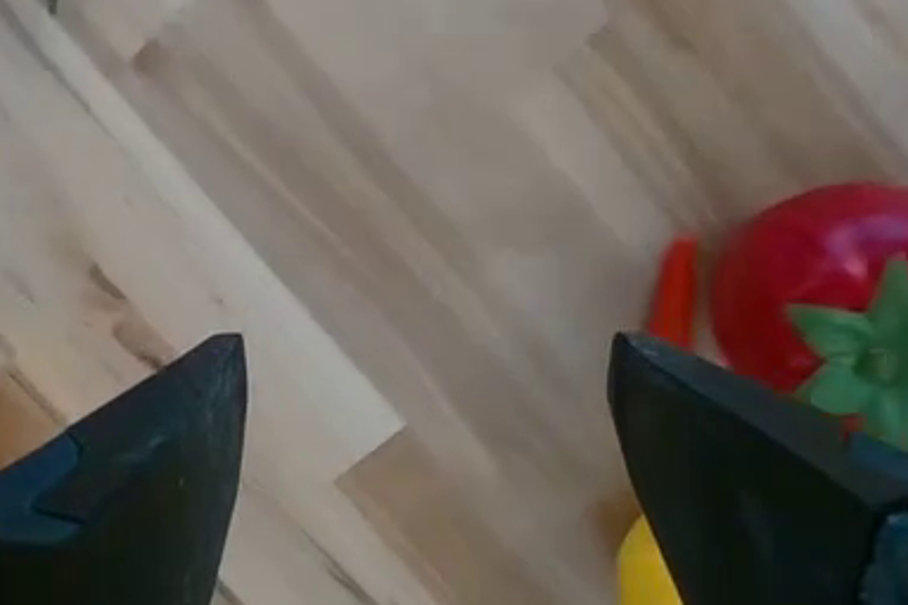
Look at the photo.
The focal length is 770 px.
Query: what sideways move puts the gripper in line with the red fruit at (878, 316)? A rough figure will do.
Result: right: 0.10 metres
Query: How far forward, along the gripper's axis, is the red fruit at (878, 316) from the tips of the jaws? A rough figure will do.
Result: 0.05 metres
